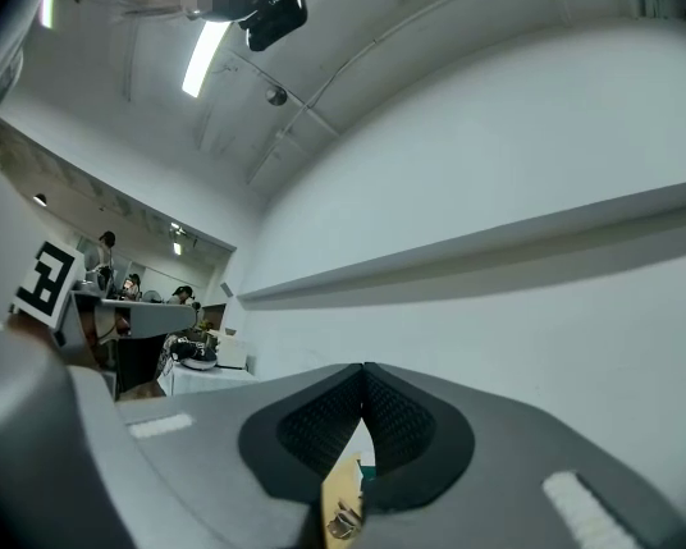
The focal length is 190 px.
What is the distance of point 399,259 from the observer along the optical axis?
0.708 m

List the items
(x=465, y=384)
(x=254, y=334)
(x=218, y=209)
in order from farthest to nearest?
(x=218, y=209)
(x=254, y=334)
(x=465, y=384)

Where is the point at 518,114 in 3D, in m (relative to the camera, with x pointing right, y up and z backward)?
(0.655, 0.615, -0.421)

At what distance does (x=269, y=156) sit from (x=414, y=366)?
98.37 inches

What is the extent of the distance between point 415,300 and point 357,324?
310 mm

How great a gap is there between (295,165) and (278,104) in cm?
88.5

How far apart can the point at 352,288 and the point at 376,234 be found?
0.337m

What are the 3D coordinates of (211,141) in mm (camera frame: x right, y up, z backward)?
(-1718, 1664, -1943)

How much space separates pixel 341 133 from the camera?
64.40 inches

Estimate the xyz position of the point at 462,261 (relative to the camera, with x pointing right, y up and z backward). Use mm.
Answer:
(426, 44, -612)

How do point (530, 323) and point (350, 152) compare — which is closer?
point (530, 323)

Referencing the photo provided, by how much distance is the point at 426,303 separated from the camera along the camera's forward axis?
674mm

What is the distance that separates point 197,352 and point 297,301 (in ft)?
2.618

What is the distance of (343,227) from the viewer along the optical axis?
38.64 inches

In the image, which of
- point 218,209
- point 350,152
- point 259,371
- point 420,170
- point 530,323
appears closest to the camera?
point 530,323

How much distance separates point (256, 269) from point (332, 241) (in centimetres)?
121.1

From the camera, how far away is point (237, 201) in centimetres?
245.0

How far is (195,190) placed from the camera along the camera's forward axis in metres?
2.089

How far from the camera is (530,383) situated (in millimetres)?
348

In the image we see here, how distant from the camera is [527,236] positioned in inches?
16.44

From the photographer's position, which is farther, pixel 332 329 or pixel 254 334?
pixel 254 334

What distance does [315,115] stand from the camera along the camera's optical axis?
4.747 ft

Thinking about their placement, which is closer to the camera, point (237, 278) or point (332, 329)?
point (332, 329)
